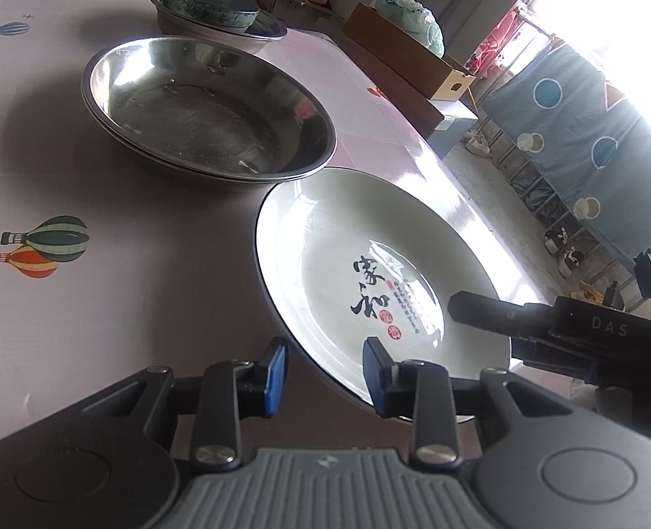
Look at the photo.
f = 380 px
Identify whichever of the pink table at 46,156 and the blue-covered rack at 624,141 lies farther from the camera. The blue-covered rack.
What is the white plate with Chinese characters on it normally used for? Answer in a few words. Serving food
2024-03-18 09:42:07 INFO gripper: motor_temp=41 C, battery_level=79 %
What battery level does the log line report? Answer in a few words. 79 %
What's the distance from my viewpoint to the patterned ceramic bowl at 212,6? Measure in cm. 30.4 cm.
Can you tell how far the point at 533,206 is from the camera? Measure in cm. 221.2 cm.
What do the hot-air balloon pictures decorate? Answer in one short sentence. They decorate the pale pink surface of the table.
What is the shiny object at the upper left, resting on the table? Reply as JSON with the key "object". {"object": "metal bowl"}
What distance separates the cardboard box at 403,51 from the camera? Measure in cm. 95.3 cm.
